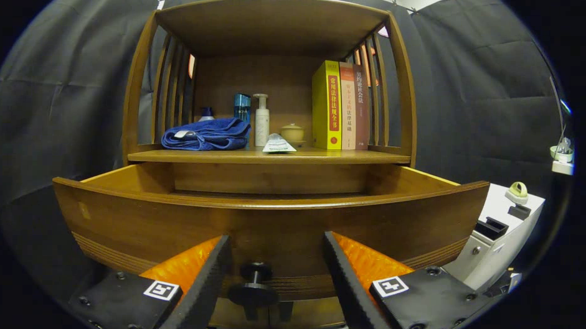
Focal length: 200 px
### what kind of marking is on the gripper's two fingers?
black and white square codes

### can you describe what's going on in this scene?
a two-fingered gripper is facing a wooden cabinet with a pulled-out drawer. on the shelf above it there's a folded blue cloth, a few bottles, a white tube, a small lidded pot and some upright books. dark fabric hangs behind it all, and there's a white surface with some items off to the right.

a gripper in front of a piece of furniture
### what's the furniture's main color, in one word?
brown

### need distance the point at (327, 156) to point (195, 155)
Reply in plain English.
About 23.0 cm apart.

